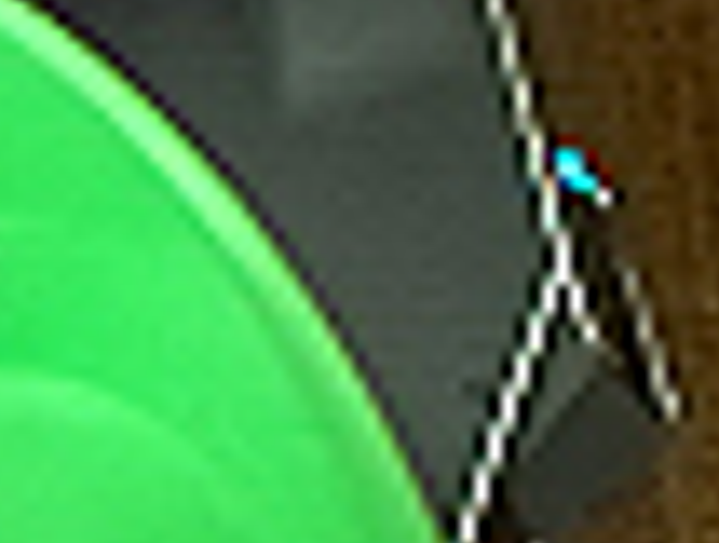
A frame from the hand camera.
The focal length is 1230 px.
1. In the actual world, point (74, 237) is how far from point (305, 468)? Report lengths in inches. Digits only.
1.9
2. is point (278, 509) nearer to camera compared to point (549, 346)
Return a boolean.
True
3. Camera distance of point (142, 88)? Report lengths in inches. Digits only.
21.5
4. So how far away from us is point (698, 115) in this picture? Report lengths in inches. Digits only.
29.8
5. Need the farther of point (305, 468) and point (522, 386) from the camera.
point (522, 386)
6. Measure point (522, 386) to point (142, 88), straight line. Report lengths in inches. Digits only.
8.5
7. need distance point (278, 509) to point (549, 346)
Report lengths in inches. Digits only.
12.9
